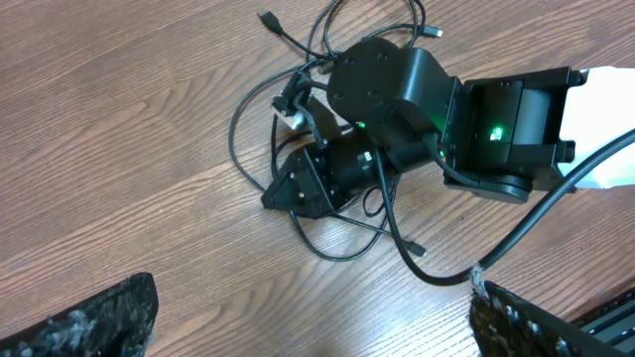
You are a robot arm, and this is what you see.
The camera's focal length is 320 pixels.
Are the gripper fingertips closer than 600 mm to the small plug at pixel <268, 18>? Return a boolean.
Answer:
True
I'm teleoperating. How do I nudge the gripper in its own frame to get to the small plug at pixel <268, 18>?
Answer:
Left 69 mm, up 76 mm, forward 422 mm
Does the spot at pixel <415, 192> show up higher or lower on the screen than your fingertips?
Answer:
Higher
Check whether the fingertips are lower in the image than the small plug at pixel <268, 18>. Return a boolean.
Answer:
True
